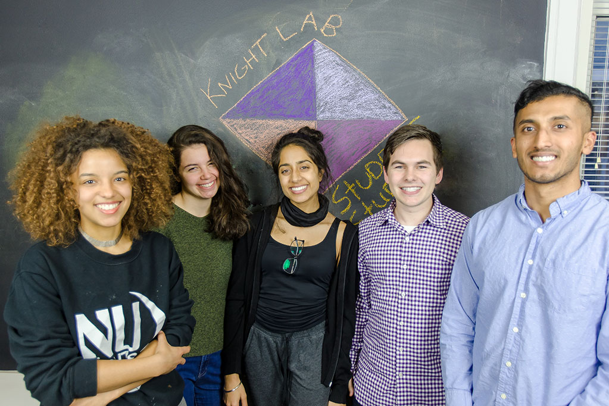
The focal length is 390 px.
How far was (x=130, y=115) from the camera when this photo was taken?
77.2 inches

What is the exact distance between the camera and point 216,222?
1.66 m

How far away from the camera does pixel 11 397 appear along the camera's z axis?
1938 mm

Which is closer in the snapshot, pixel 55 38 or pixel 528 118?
pixel 528 118

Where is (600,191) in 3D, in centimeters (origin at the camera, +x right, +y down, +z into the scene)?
(146, -5, 193)

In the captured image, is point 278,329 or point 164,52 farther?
point 164,52

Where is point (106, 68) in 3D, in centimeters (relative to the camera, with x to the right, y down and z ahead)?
(-99, -67, 195)

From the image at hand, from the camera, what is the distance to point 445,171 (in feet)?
6.24

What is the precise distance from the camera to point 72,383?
1.01 m

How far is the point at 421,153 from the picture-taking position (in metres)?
1.54

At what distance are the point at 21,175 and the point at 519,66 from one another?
205cm

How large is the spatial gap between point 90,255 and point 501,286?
119 centimetres

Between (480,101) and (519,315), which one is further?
(480,101)

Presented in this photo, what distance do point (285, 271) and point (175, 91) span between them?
3.46 feet

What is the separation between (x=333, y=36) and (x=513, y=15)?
83 centimetres

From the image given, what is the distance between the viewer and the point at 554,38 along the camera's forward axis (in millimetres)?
1778

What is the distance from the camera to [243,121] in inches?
75.8

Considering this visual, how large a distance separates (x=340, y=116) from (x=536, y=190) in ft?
3.27

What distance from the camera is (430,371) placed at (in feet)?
4.70

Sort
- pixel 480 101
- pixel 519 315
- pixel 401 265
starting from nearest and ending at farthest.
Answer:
pixel 519 315 < pixel 401 265 < pixel 480 101

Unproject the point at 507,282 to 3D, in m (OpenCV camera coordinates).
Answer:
(0.58, 0.23, 1.11)

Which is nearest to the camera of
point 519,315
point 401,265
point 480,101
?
point 519,315

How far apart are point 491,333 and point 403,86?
3.92ft
